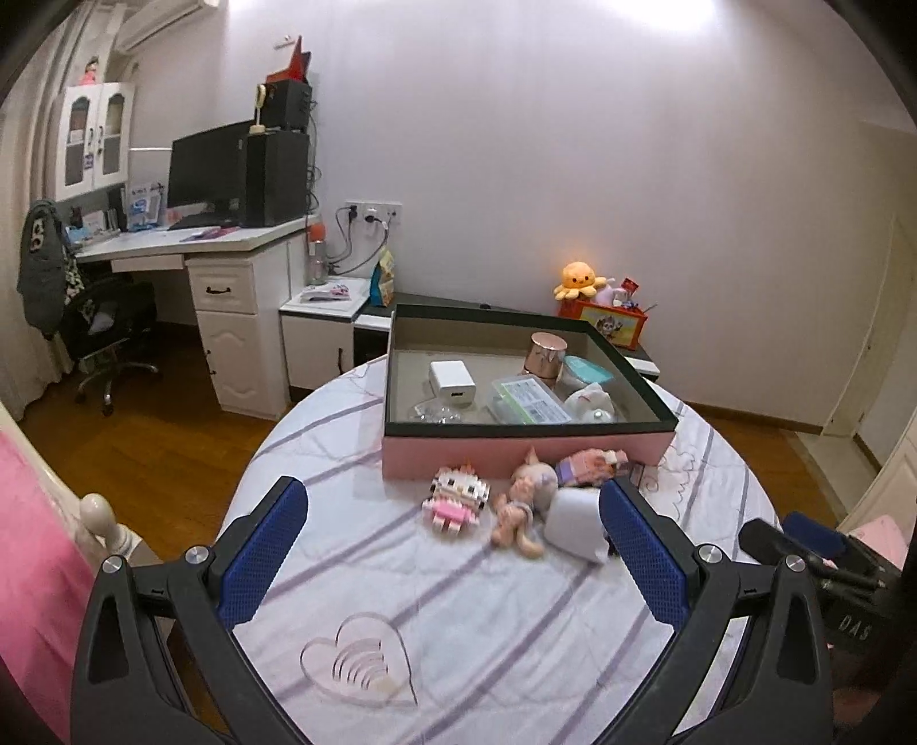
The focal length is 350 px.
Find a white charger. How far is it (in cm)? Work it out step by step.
Pixel: (450, 379)
Edges: (431, 383), (474, 383)
Size in pixels = 474 - 431 = 43 px
Physical size ~ 4.5 cm
Depth = focal length * physical size / size in pixels = 350 * 4.5 / 43 = 36.6 cm
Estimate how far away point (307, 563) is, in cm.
19.8
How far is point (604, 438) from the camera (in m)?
0.282
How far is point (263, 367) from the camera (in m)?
1.152
